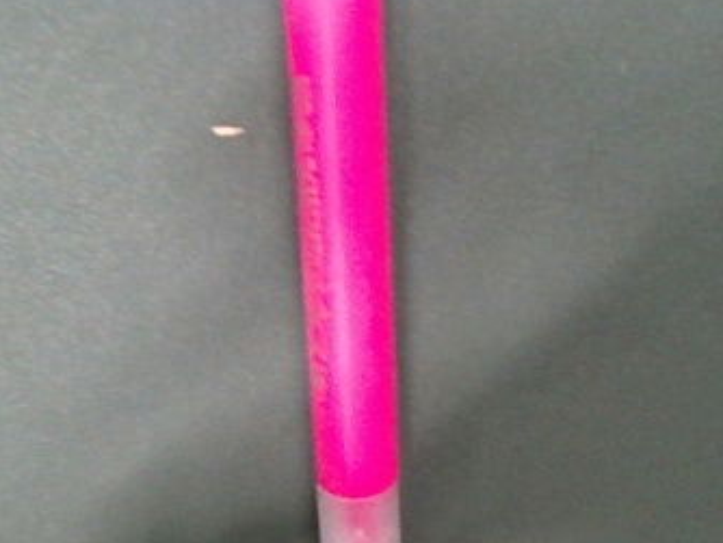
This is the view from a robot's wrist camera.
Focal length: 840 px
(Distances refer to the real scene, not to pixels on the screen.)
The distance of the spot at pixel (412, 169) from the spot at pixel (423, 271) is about 1.9 cm.
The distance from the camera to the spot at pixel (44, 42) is 15.0 cm.
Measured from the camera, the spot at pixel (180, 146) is 15.4 cm away.
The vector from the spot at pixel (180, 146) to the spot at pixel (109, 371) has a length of 4.4 cm.
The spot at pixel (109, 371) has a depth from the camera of 15.9 cm.
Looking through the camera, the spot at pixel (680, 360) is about 16.5 cm away.
